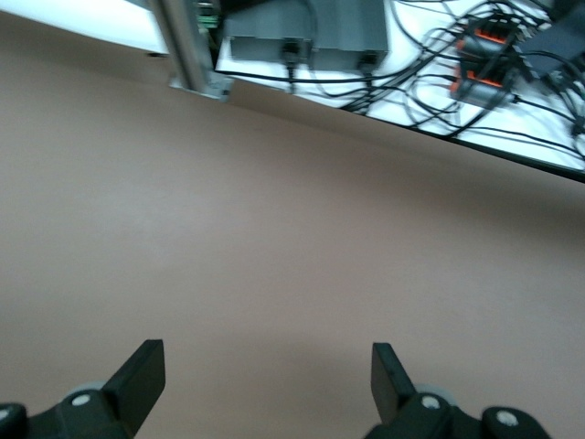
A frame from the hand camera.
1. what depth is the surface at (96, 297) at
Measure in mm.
474 millimeters
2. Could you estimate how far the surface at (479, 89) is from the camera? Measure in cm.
56.6 centimeters
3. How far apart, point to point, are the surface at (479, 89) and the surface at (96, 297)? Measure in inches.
25.8 inches
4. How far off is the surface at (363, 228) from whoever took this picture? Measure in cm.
52.9 centimeters
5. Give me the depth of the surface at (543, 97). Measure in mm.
595 millimeters
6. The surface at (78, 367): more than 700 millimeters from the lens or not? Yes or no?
no
